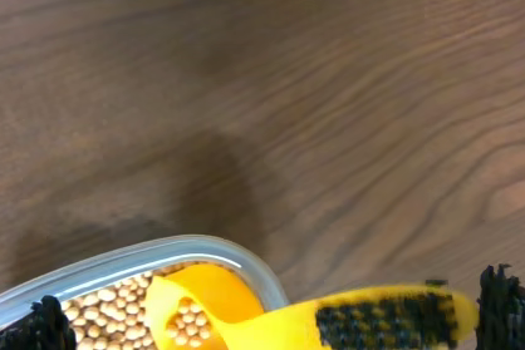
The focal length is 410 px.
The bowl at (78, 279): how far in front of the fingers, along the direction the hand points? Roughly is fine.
7 cm
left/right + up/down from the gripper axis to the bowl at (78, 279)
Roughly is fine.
left 8 cm and down 4 cm
